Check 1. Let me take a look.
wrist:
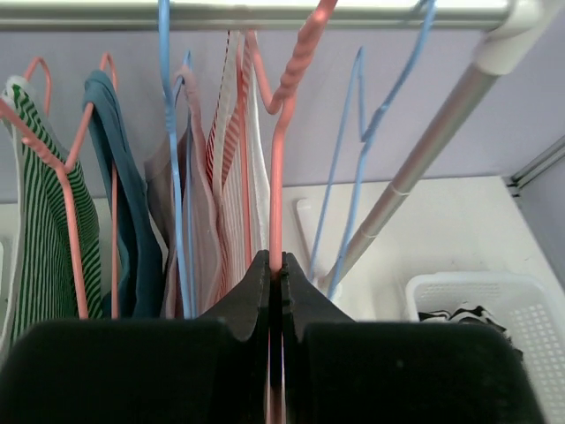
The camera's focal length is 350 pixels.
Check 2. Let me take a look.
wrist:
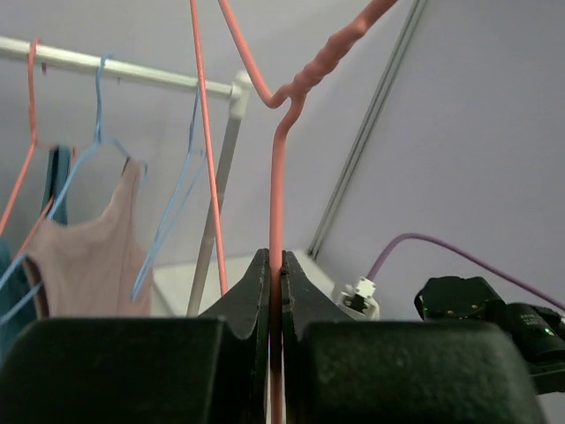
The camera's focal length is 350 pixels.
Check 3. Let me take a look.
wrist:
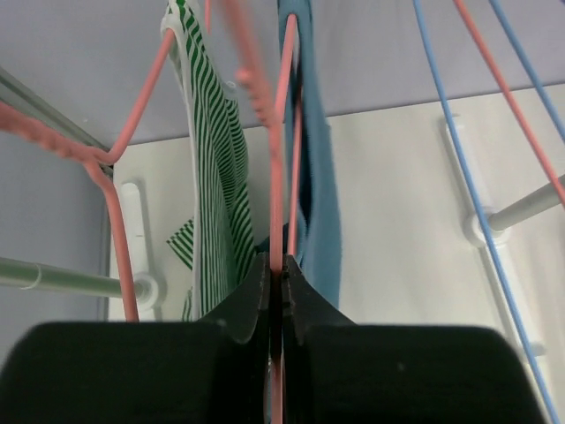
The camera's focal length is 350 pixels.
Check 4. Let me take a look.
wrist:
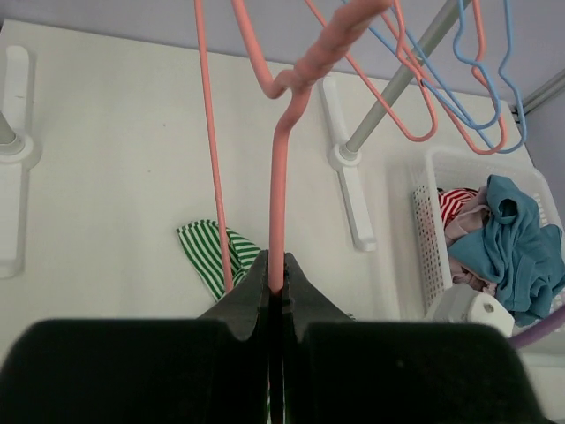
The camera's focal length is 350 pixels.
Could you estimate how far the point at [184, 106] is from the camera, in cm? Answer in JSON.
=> {"estimate_cm": 60.5}
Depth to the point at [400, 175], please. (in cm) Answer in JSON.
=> {"estimate_cm": 68.3}
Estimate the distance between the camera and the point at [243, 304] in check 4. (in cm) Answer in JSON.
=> {"estimate_cm": 8.8}
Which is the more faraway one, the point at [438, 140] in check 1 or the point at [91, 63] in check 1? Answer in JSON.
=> {"estimate": "point at [91, 63] in check 1"}
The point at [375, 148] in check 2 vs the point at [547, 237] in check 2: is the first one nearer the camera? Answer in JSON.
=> {"estimate": false}
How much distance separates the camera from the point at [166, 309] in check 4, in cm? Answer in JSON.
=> {"estimate_cm": 46.8}
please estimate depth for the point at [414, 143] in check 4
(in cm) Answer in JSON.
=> {"estimate_cm": 73.0}
